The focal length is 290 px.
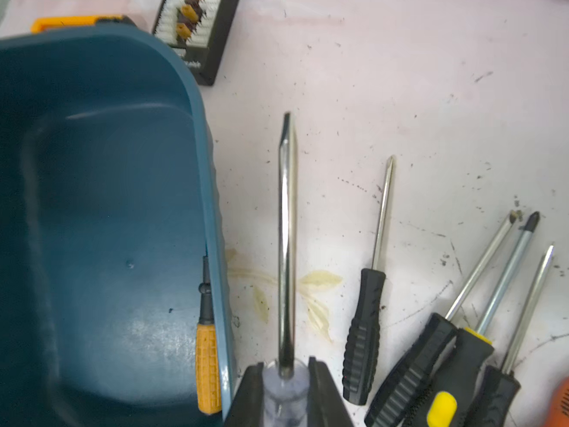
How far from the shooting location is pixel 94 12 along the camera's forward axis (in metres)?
0.32

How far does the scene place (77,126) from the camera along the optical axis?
0.677 feet

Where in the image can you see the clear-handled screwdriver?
(287,229)

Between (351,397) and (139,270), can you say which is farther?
(139,270)

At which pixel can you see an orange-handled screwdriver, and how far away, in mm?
(207, 368), 171 mm

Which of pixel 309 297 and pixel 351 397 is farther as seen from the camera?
pixel 309 297

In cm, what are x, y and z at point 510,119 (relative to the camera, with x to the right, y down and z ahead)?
(14.3, -5.5, 18.5)

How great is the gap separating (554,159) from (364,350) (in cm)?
15.5

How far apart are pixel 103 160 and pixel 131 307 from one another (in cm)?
10.1

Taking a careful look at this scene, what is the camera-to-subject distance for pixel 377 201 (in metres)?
0.20

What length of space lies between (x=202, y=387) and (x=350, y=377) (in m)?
0.09

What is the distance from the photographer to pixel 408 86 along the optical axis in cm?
20.7

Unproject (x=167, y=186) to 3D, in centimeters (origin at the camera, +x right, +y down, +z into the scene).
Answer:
(-8.4, -1.8, 20.8)

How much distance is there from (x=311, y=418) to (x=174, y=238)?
0.556 feet

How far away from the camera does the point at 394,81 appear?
0.21 metres

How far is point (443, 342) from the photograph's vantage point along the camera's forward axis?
0.541 feet

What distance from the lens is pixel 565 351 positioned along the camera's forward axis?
0.522 feet

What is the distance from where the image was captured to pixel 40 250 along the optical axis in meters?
0.21
